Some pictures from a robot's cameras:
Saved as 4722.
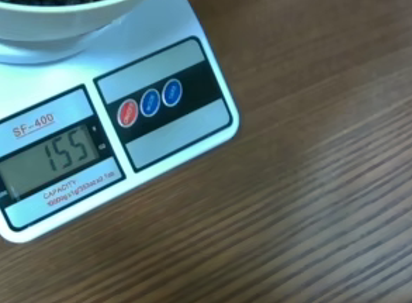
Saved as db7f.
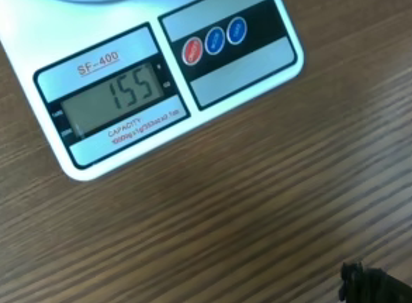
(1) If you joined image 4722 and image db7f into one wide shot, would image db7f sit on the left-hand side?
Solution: Yes.
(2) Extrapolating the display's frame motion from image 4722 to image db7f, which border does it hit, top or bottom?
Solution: Top.
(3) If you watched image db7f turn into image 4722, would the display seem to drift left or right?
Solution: Left.
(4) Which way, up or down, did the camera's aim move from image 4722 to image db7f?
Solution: Down.
